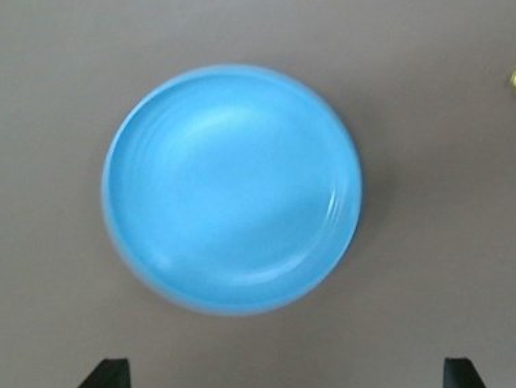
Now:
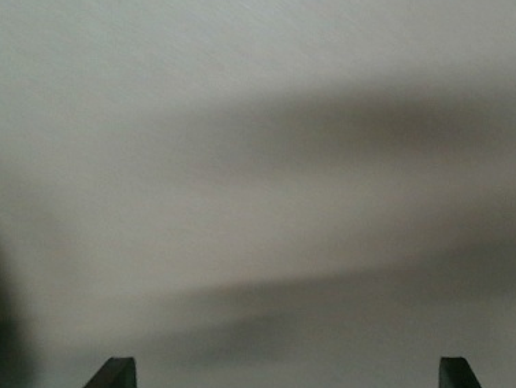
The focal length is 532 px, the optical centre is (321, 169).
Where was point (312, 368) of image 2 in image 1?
[505, 144]
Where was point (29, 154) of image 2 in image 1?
[359, 64]
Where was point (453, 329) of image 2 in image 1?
out of view
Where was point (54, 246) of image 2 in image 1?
[374, 109]
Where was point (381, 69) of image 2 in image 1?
out of view
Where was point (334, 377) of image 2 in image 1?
out of view
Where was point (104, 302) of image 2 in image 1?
[401, 133]
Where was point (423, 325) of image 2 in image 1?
out of view
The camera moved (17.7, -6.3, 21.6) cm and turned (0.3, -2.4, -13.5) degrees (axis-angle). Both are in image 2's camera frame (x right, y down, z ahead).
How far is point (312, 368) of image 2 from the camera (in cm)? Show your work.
In image 1: (505, 144)
Lens distortion: small
With the camera's turn undone = (505, 144) rotated by (-0.3, 2.4, 13.5) degrees = (531, 193)
Parallax in x = 531 - 312 = 219 px
Pixels from centre = 531 - 321 = 210 px
Depth = (focal length · move right - pixels from centre · move ahead) / parallax = (532 · 17.7 - 210 · 21.6) / 219 = (9416.4 - 4536) / 219 = 4880.4 / 219 = 22.3 cm
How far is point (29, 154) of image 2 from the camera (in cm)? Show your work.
In image 1: (359, 64)
Lens distortion: small
With the camera's turn undone = (359, 64) rotated by (-0.3, 2.4, 13.5) degrees = (404, 81)
Parallax in x = 404 - 29 = 375 px
Pixels from centre = 404 - 321 = 83 px
Depth = (focal length · move right - pixels from centre · move ahead) / parallax = (532 · 17.7 - 83 · 21.6) / 375 = (9416.4 - 1792.8) / 375 = 7623.6 / 375 = 20.3 cm
